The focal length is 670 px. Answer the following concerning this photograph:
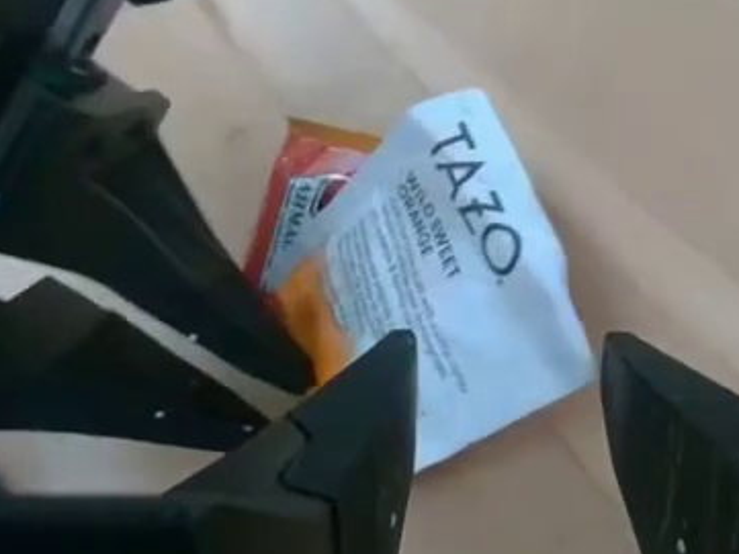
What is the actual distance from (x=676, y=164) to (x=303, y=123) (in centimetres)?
10.8

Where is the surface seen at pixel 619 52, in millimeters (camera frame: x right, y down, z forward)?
(58, -53, 148)

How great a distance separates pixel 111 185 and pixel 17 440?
0.428 feet

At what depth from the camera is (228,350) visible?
0.161 metres

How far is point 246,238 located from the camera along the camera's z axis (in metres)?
0.198

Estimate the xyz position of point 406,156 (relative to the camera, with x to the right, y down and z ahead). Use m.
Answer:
(0.009, -0.028, 0.152)

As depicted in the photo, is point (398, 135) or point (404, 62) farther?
point (404, 62)

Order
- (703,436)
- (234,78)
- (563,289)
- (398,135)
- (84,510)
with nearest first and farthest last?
(84,510) < (703,436) < (563,289) < (398,135) < (234,78)

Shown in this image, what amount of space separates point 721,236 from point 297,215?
0.106 metres

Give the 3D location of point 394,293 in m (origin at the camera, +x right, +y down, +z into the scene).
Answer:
(0.006, 0.004, 0.153)

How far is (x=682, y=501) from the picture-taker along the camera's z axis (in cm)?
7.3

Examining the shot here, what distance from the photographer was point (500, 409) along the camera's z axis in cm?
13.7

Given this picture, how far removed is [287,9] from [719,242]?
0.511 ft

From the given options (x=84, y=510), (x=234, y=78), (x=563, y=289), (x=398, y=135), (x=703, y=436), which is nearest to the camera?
(x=84, y=510)

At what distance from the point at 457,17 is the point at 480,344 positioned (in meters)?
0.093

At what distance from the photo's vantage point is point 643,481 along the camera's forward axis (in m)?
0.084

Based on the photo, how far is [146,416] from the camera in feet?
0.546

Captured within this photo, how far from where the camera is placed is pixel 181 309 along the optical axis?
15.4 cm

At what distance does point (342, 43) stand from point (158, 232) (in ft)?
0.283

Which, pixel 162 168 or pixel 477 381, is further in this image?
pixel 162 168

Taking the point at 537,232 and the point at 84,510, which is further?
the point at 537,232

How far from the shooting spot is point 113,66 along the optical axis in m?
0.265

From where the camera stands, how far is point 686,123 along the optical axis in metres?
0.135
